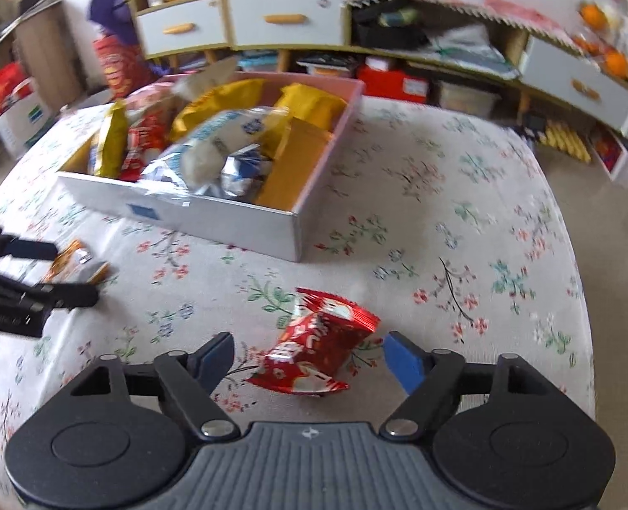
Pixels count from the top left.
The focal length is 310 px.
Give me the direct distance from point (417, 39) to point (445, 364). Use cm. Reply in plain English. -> Between point (417, 39) and point (445, 364), the distance is 94.8 cm.
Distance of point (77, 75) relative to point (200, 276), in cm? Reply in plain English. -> Straight-line distance, point (200, 276) to point (77, 75): 205.5 cm.
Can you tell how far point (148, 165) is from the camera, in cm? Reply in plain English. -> The distance from the camera to point (148, 165) is 21.1 cm.
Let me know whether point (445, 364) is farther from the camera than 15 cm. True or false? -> false
